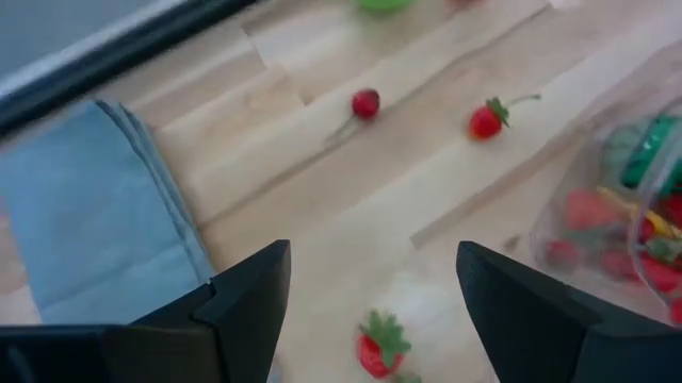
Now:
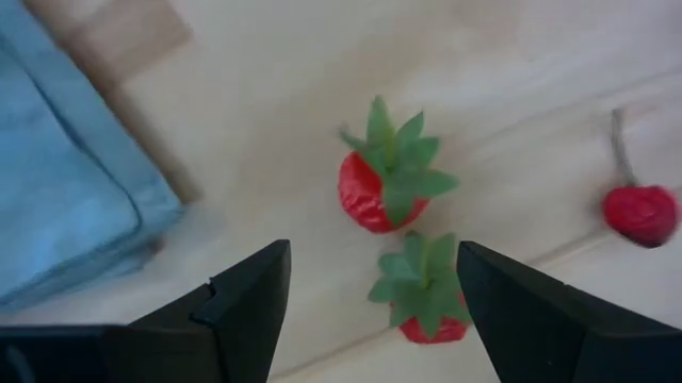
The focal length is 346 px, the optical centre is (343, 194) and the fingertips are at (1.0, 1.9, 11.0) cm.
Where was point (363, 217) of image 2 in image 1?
[373, 366]
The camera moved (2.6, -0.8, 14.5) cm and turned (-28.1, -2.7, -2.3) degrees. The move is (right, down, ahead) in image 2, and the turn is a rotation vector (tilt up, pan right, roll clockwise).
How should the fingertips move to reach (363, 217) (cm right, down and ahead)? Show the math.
In image 1: (373, 366)
Lens distortion: small, but the point shifts too little to triangulate reliably
Estimated depth: about 10.9 cm
Right of the camera = (x - centre x) * depth / focal length = (363 - 343) * 10.9 / 346 = 0.6 cm
Down from the camera = (y - centre y) * depth / focal length = (217 - 194) * 10.9 / 346 = 0.7 cm
Offset = (right, down, depth) - fingertips = (0.6, 0.7, 10.9) - (1.0, 1.9, 11.0) = (-0.4, -1.2, -0.1) cm
Between the fingers? maybe
